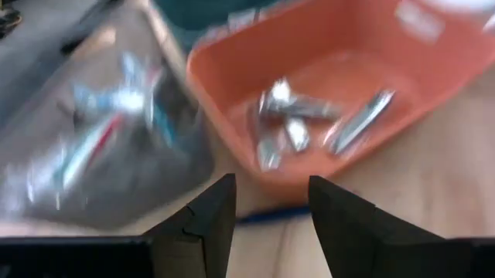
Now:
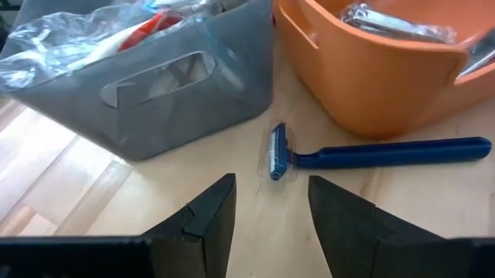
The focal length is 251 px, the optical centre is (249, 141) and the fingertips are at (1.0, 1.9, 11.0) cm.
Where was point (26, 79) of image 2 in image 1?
[18, 204]
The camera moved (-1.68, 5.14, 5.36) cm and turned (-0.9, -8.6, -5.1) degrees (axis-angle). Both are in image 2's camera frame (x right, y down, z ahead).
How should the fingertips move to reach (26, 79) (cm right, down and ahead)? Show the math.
In image 1: (18, 204)
Lens distortion: small
Without the rotation = (18, 204) rotated by (0.9, 8.6, 5.1) degrees = (76, 176)
Disparity in y = 176 − 79 = 97 px
Pixels from centre = 176 − 141 = 35 px
Depth = (focal length × move down − pixels from centre × move ahead) / disparity = (251 × 5.14 − 35 × 5.36) / 97 = (1290.14 − 187.6) / 97 = 1102.54 / 97 = 11.4 cm
Right of the camera ≈ -10.3 cm
Down from the camera ≈ -2.8 cm
From the fingertips = (right, down, depth) − fingertips = (-10.3, -2.8, 11.4) − (1.0, 1.9, 11.0) = (-11.3, -4.7, 0.4) cm
Between the fingers? no
